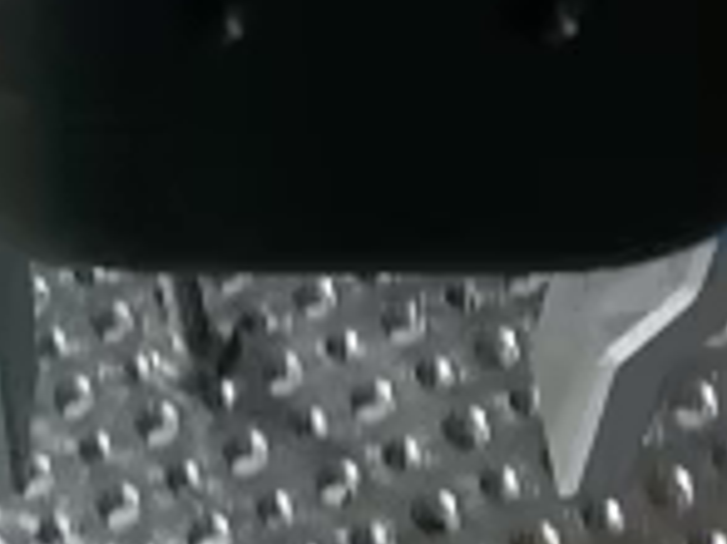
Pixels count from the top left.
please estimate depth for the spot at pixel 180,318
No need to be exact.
12 in
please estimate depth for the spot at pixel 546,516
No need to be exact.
12 in
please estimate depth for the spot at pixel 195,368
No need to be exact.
12 in
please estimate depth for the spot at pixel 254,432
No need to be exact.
12 in
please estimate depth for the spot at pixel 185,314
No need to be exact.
12 in
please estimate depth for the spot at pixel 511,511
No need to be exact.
12 in
